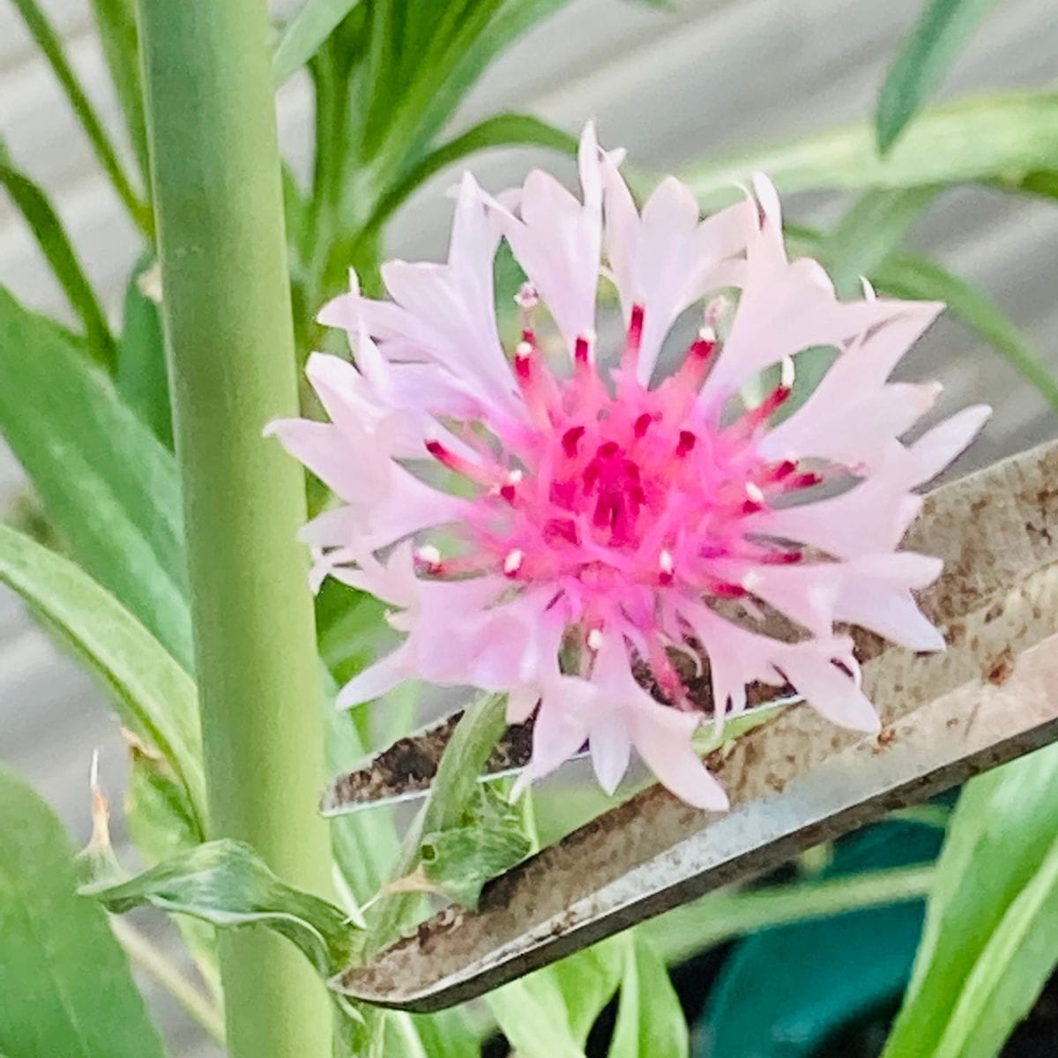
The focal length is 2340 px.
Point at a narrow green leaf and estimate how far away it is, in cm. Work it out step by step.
Position in the image: (234, 899)
Edges: (83, 887), (351, 931)
Apparent size = √((351 − 83)² + (931 − 887)²) = 272 px
Physical size ≈ 1.7 cm
Distance from the camera = focal length × physical size ÷ apparent size = 2340 × 1.7 ÷ 272 = 14.6 cm
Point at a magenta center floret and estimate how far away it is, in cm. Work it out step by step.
Position in the image: (622, 493)
Edges: (422, 550), (815, 477)
Apparent size = √((815 − 422)² + (550 − 477)²) = 400 px
Physical size ≈ 2.2 cm
Distance from the camera = focal length × physical size ÷ apparent size = 2340 × 2.2 ÷ 400 = 12.9 cm
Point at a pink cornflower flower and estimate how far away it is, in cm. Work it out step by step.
Position in the image: (624, 474)
Edges: (280, 421), (936, 564)
Apparent size = √((936 − 280)² + (564 − 421)²) = 671 px
Physical size ≈ 3.8 cm
Distance from the camera = focal length × physical size ÷ apparent size = 2340 × 3.8 ÷ 671 = 13.3 cm
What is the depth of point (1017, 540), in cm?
14.2
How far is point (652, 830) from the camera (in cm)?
13.5
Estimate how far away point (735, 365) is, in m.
0.135
